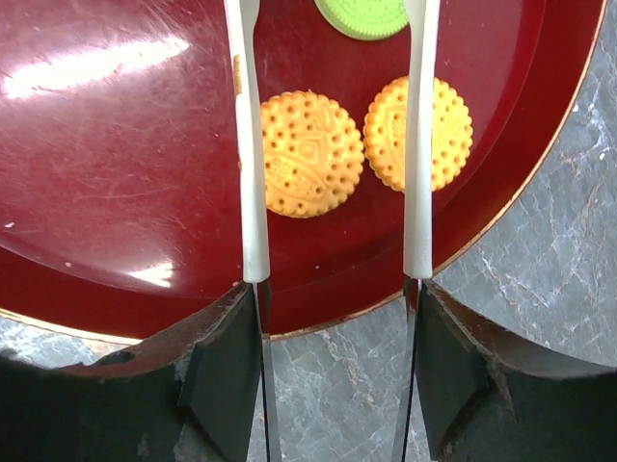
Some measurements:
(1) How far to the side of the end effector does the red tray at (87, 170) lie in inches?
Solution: Left: 4 inches
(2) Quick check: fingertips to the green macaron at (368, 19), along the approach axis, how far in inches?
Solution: 3 inches
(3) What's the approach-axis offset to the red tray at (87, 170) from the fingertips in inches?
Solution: 1 inch
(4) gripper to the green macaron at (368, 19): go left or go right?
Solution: Right
